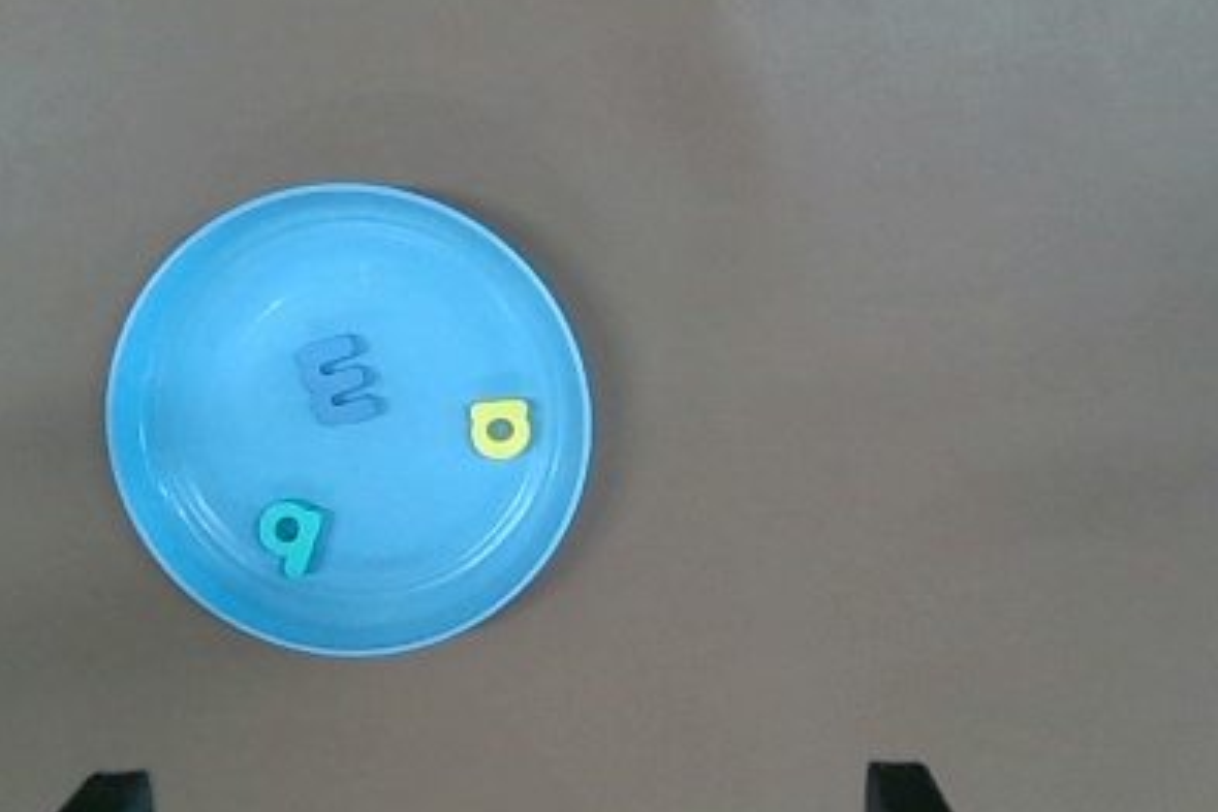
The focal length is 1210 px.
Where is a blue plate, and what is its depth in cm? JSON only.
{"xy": [351, 385], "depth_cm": 50.7}
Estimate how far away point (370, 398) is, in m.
0.509
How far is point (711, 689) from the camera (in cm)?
54.0
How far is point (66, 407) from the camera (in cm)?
51.4
